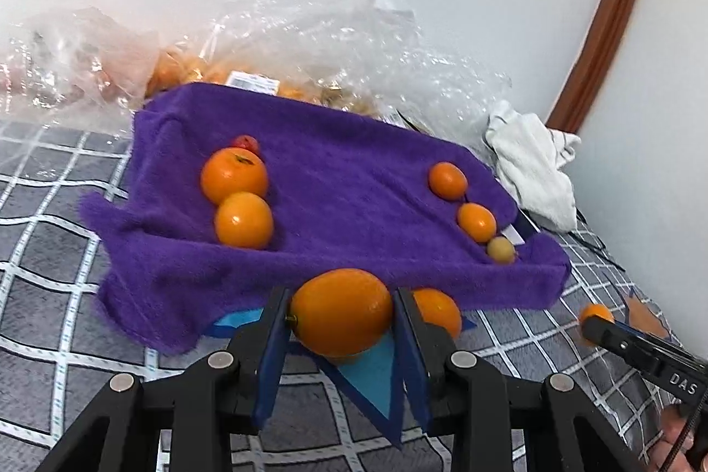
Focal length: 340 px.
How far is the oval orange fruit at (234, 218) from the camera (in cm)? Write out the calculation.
Real size ≈ 3.2 cm
Edges: (214, 217), (273, 222)
Apparent size = sqrt((273 - 214)^2 + (222 - 217)^2) = 59 px
Depth = focal length * real size / apparent size = 340 * 3.2 / 59 = 18.4 cm
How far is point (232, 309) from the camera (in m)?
0.153
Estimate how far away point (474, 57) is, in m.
0.506
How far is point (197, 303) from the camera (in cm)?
13.4
